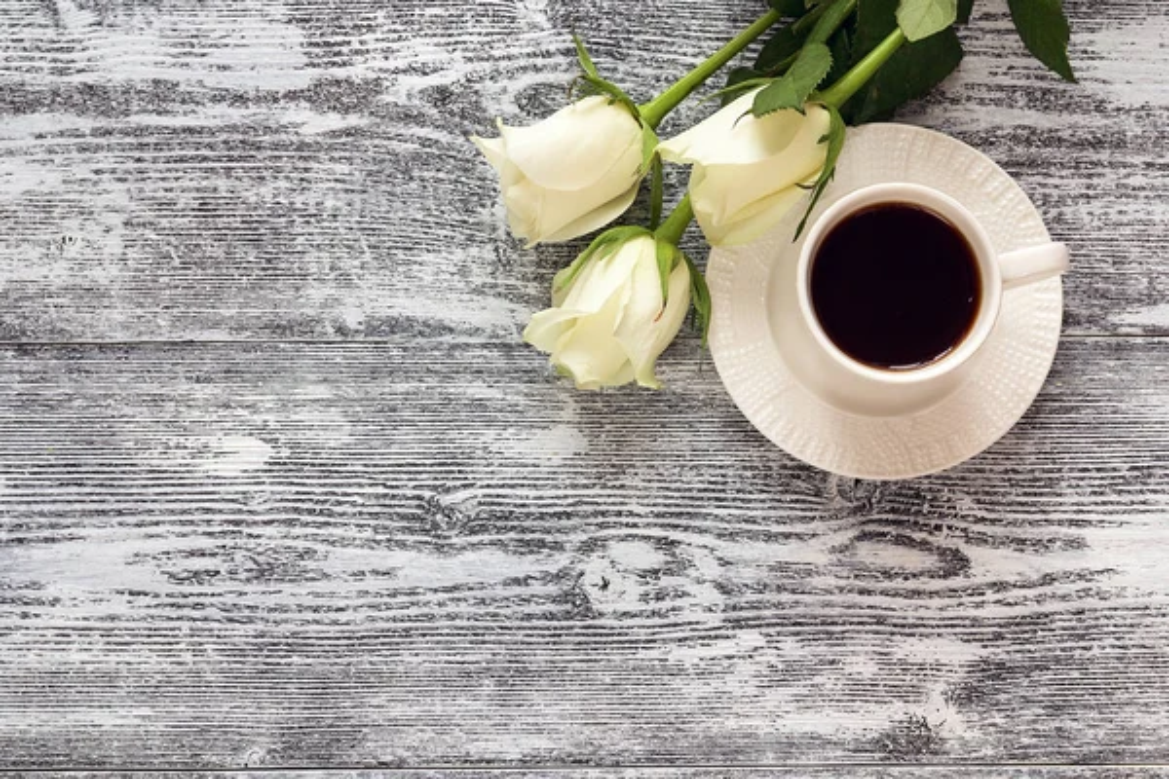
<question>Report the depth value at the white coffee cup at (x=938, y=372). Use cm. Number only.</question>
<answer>71</answer>
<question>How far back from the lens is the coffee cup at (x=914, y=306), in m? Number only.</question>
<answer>0.73</answer>
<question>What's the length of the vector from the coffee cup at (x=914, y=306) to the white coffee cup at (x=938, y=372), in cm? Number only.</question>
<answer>3</answer>
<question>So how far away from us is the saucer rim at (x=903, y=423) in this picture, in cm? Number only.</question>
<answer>75</answer>
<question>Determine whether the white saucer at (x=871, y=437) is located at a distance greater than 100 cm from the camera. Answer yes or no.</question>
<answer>No.</answer>
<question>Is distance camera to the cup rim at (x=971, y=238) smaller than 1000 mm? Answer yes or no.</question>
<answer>Yes.</answer>
